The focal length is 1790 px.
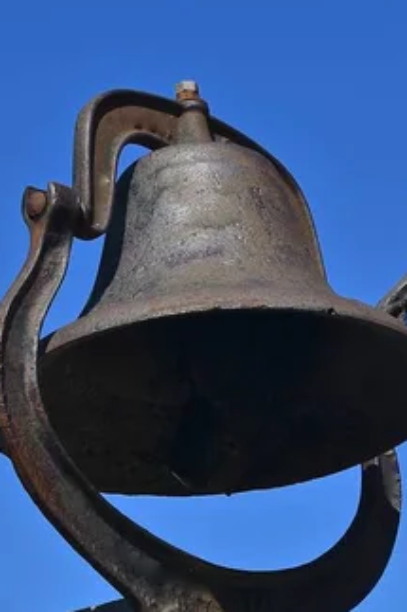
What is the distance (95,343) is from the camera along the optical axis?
10.8 feet

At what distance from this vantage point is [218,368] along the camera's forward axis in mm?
3320

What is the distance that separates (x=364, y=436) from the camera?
3.28 m

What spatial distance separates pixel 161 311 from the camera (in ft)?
9.12

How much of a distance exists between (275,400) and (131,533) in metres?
0.72

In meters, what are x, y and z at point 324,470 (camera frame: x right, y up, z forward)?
(0.23, -0.31, 3.35)

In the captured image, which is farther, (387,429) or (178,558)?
(387,429)

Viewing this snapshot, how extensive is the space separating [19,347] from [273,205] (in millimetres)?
690

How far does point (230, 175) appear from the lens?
319 cm

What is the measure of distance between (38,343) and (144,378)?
590 mm

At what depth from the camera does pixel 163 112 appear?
3.27m

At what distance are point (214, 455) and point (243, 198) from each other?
50 cm

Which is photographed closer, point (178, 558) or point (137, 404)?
point (178, 558)

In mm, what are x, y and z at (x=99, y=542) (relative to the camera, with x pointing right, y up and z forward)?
(-156, -353, 2667)

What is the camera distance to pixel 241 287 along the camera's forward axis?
2854 mm

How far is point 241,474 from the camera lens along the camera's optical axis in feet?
11.0

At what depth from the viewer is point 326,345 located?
3298 mm

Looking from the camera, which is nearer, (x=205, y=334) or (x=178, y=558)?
(x=178, y=558)

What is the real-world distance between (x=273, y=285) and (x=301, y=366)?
466mm

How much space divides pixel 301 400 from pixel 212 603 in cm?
64

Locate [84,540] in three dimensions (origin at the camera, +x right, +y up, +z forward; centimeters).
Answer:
(-18, -35, 265)
